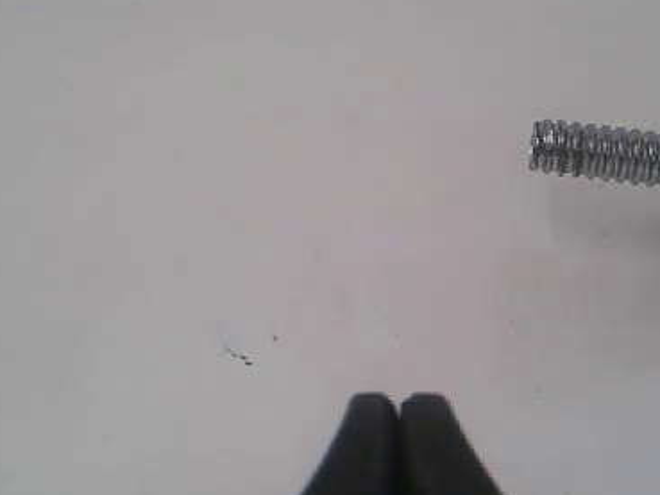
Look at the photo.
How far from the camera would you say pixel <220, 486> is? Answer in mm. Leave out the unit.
287

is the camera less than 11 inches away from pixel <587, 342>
No.

